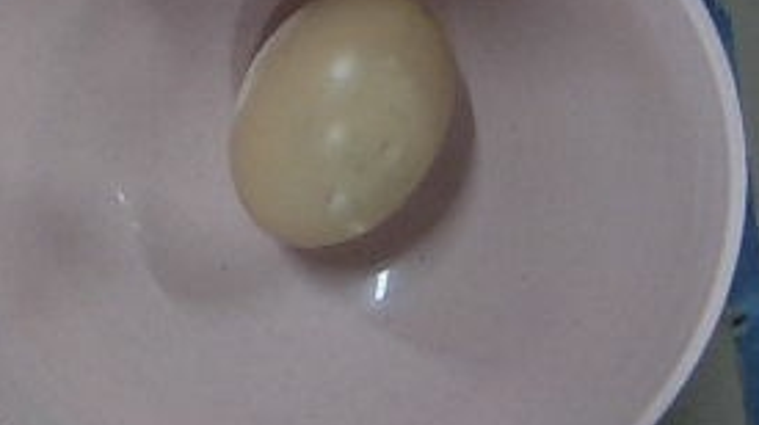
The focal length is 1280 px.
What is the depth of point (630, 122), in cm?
24.2
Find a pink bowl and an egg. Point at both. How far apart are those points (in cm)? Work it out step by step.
Pink bowl: at (252, 412), depth ≈ 25.0 cm
Egg: at (351, 89), depth ≈ 24.0 cm
Gap across the image ≈ 6.7 cm
Depth gap = 25.0 - 24.0 = 1.0 cm
Straight-line distance = sqrt(gap across the image^2 + depth gap^2) = sqrt(6.7^2 + 1.0^2) = 6.8 cm
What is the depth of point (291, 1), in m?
0.261
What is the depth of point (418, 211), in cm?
27.0
